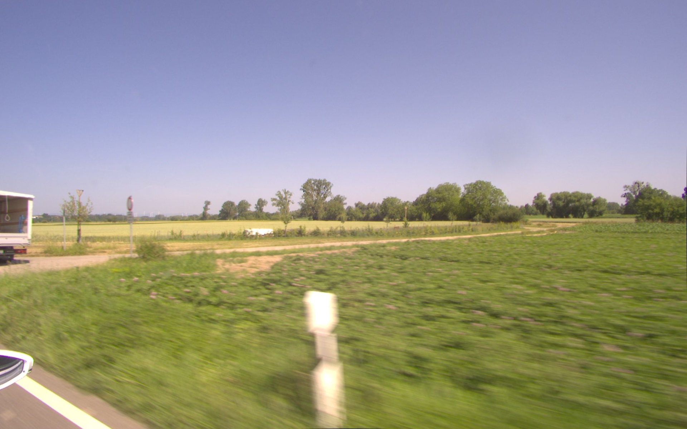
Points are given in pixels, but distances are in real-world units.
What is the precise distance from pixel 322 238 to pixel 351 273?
90.0 ft

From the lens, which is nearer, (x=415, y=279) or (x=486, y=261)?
(x=415, y=279)

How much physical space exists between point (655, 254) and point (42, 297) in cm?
2223

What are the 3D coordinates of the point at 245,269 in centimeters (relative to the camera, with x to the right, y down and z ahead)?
(-373, 178, 1331)

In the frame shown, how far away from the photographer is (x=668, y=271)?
1182cm

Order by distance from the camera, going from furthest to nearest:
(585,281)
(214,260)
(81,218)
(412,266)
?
(81,218) > (214,260) > (412,266) > (585,281)

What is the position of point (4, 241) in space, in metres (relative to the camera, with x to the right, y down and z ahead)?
(-13.69, 0.80, 14.17)

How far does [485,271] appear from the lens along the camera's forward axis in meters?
11.2

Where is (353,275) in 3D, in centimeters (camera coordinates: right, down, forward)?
(26, 138, 926)

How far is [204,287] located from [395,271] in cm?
488

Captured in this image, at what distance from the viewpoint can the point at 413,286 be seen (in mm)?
8537

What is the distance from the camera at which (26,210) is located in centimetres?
1533

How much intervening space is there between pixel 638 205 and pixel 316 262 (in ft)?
263

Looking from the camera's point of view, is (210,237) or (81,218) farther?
(210,237)

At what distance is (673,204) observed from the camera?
6498 cm

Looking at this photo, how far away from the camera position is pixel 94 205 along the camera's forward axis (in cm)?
2708

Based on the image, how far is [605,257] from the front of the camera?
1576 centimetres

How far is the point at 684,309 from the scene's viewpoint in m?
6.12

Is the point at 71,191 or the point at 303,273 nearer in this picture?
the point at 303,273

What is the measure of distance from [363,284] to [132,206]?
11.6m

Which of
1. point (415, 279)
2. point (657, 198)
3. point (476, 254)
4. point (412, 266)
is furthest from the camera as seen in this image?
point (657, 198)

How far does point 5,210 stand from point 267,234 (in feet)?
76.6

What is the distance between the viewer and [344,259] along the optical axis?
43.7ft
